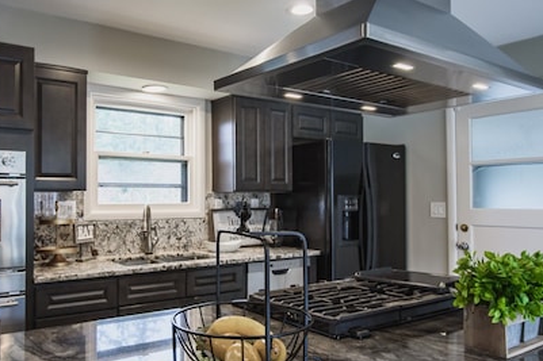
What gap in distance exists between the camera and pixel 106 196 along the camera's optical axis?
10.5ft

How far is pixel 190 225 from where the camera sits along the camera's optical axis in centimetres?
359

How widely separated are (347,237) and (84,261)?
2089mm

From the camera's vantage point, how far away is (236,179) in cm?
346

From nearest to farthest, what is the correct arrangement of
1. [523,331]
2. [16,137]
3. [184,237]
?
[523,331] < [16,137] < [184,237]

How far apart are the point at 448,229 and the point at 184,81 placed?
8.55 feet

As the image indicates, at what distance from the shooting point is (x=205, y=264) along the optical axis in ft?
9.48

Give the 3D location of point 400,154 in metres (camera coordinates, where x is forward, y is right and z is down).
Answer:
(4.29, 1.18, -0.24)

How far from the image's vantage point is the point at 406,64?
1.48m

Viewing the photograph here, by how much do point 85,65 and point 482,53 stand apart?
236 cm

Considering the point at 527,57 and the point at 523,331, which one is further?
the point at 527,57

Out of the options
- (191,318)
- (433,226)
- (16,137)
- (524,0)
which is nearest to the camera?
(191,318)

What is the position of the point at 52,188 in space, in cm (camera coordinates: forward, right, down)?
(260, -138, 5)

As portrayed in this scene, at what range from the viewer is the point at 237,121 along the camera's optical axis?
3.48m

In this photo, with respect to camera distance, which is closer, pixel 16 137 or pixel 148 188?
pixel 16 137

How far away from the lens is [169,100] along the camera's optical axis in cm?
353

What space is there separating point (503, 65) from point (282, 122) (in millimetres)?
2180

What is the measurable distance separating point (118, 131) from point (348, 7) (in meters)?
2.32

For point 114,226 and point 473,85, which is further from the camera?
point 114,226

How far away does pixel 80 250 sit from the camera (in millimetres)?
2934

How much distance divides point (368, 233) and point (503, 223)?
1025mm

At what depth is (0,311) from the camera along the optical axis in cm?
217

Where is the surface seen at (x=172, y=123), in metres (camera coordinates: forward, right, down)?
(3.62, -0.84, -0.48)
